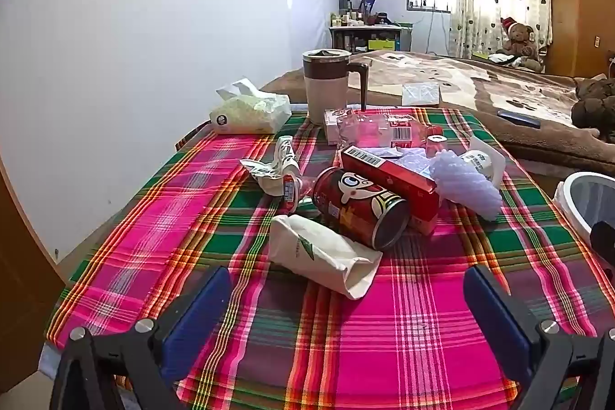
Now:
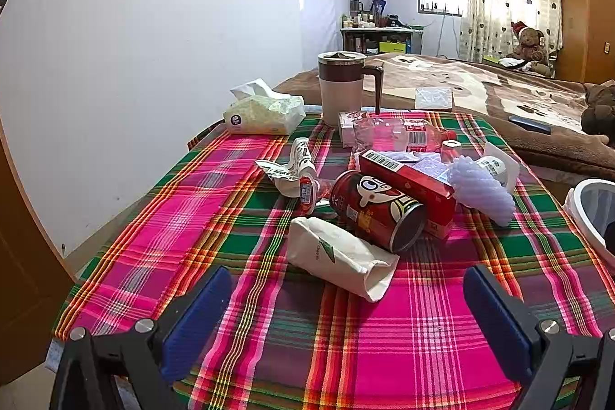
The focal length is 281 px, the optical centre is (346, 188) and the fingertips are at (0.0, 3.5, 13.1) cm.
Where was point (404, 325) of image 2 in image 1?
[387, 323]
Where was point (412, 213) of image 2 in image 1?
[393, 209]
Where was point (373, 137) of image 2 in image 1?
[358, 134]
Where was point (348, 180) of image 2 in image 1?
[330, 177]
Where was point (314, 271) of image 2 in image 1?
[296, 269]
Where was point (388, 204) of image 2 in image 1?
[369, 200]
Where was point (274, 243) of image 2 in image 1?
[257, 242]
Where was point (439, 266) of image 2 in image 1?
[423, 263]
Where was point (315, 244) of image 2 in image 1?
[295, 242]
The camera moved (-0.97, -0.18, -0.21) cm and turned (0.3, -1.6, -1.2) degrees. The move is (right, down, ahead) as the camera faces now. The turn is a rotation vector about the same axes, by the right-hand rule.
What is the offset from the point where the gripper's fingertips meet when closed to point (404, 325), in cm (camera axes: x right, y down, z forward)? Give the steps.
Same point in image 1: (387, 323)
Lens distortion: too large to triangulate
Depth ≈ 18.4 cm
Right of the camera ≈ 4.2 cm
Down from the camera ≈ 10.0 cm
From the fingertips = (right, down, depth) − fingertips = (4.2, 10.0, 18.4) − (0.0, 3.5, 13.1) = (4.2, 6.5, 5.3) cm
Between the fingers? no
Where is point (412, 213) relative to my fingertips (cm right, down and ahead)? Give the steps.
Same point in image 1: (393, 209)
Lens distortion: small
Without the rotation = (393, 209) rotated by (-0.3, 1.6, 1.2) degrees = (401, 212)
Disparity in x = 401 − 412 = -11 px
Pixels from centre = 401 − 346 = 55 px
Depth = (focal length × move right − pixels from centre × move ahead) ÷ disparity = (281 × (-0.97) − 55 × (-0.21)) ÷ (-11) = (-272.57 − (-11.55)) ÷ (-11) = -261.02 ÷ (-11) = 23.7 cm
Right of the camera = (x − centre x) × depth ÷ focal length = (412 − 346) × 23.7 ÷ 281 = 5.6 cm
Down from the camera = (y − centre y) × depth ÷ focal length = (213 − 188) × 23.7 ÷ 281 = 2.1 cm
From the fingertips = (right, down, depth) − fingertips = (5.6, 2.1, 23.7) − (0.0, 3.5, 13.1) = (5.6, -1.4, 10.6) cm
Between the fingers? no
